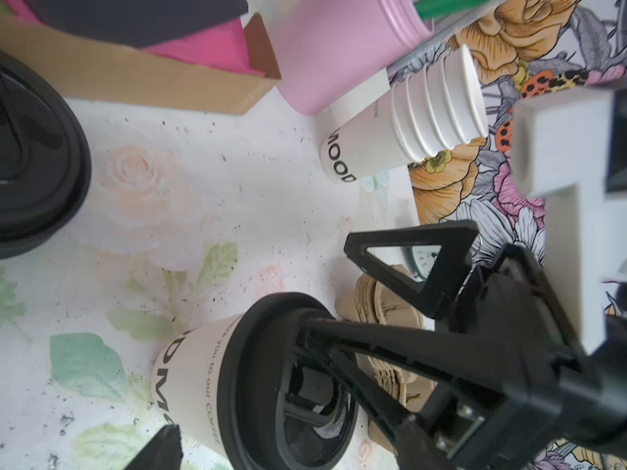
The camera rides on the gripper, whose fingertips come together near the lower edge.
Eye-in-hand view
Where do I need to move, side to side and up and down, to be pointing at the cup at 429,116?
Right by 139 mm, then up by 75 mm.

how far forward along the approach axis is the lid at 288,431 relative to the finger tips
26 mm.

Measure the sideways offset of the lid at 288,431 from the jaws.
Left by 2 mm.

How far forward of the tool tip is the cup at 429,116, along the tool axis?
282 mm.

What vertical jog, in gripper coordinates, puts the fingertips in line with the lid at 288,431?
Down by 29 mm.

